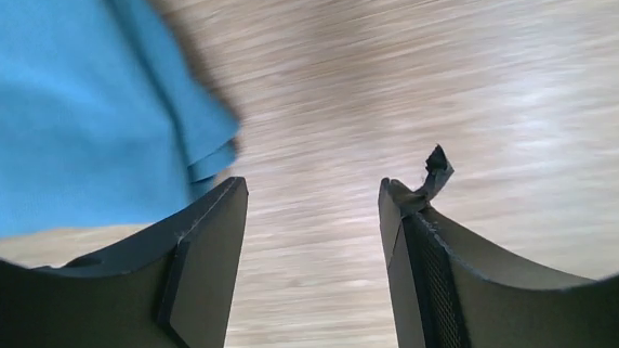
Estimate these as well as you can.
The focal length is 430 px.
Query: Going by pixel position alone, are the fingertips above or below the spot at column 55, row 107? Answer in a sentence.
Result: The fingertips appear below the spot at column 55, row 107 in the picture.
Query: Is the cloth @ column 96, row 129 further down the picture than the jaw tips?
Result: No.
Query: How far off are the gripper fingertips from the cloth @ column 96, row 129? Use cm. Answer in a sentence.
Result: The distance from the fingertips to the cloth is 13.1 cm.
